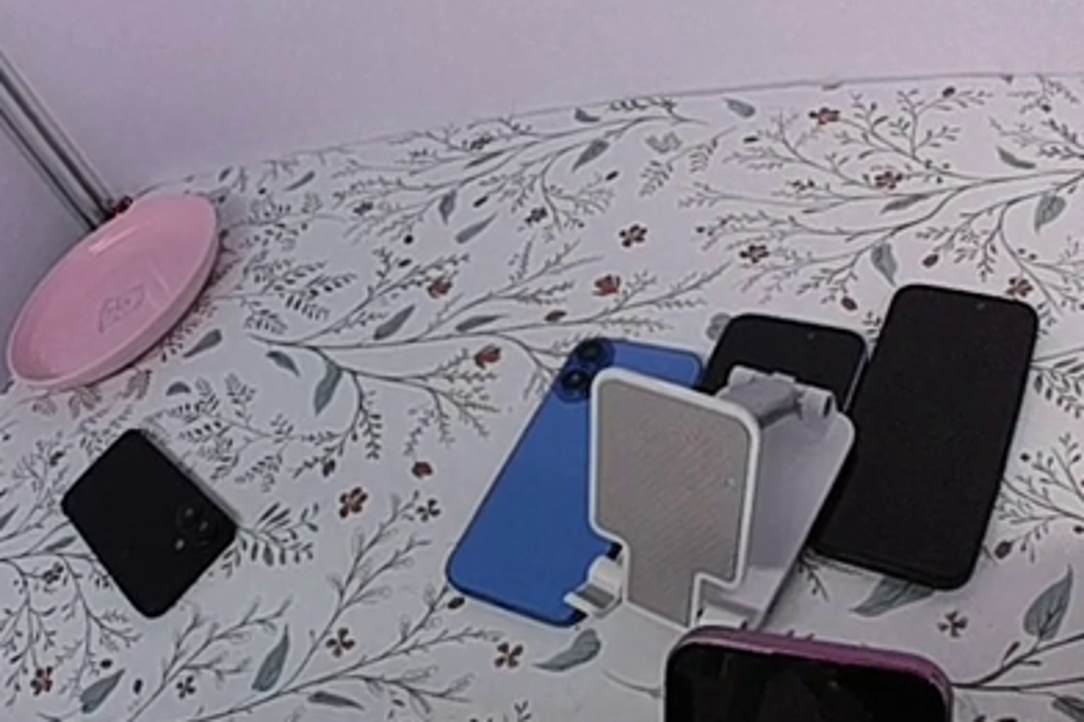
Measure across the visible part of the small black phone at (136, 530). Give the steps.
Physical size ≈ 7.4 cm
Endpoints: (102, 567), (189, 474)
Apparent size = √((189 − 102)² + (567 − 474)²) = 127 px
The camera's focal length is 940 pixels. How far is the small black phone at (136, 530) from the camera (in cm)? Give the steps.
Depth = focal length × physical size ÷ apparent size = 940 × 7.4 ÷ 127 = 54.8 cm
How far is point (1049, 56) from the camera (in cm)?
45.1
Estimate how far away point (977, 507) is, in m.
0.326
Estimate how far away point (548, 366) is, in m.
0.474
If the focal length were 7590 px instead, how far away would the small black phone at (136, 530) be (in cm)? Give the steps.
Depth = focal length × physical size ÷ apparent size = 7590 × 7.4 ÷ 127 = 442.3 cm
